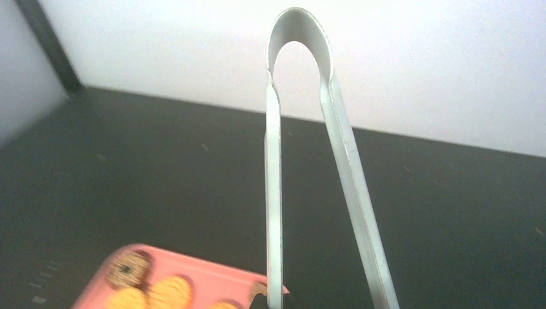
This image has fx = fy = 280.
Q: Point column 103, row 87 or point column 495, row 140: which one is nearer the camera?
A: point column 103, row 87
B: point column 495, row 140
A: B
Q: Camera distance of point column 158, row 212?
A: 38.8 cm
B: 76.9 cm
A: A
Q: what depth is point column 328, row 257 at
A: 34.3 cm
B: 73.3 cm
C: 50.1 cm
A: A
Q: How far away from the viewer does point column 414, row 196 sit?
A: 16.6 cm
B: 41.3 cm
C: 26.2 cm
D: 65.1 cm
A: B
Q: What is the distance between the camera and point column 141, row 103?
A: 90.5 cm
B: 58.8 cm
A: B
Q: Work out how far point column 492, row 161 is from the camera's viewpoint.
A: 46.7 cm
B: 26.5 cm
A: A
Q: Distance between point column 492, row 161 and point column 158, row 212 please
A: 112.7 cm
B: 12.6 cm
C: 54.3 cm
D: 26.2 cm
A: C
